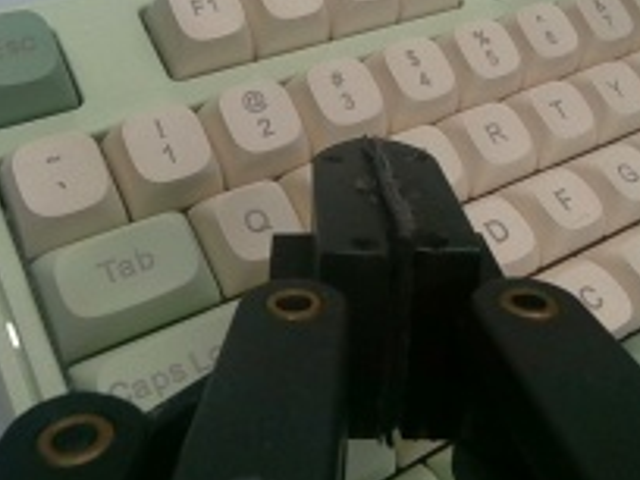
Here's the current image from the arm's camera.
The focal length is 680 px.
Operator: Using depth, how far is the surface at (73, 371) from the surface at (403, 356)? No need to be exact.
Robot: 6 centimeters.
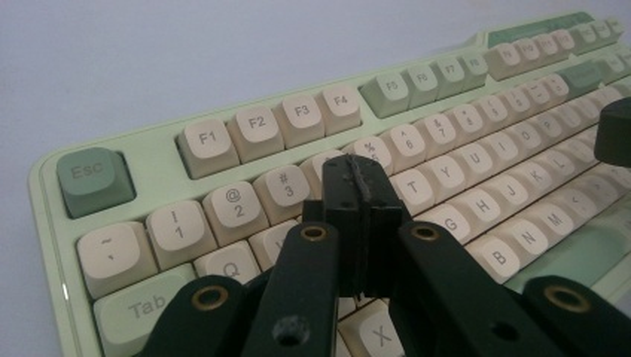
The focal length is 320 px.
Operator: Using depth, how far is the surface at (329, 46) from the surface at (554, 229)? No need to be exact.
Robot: 16 centimeters.
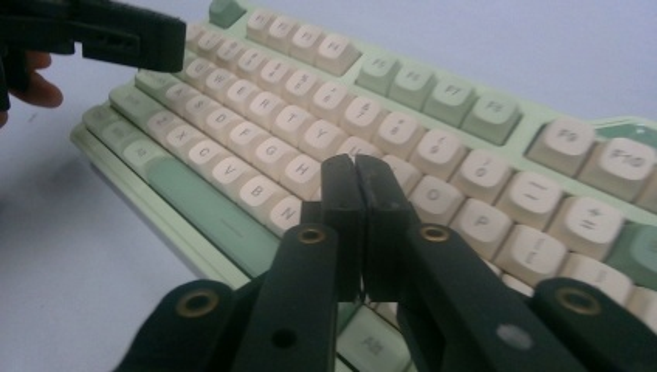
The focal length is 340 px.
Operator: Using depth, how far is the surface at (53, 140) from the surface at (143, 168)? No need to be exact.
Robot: 11 centimeters.
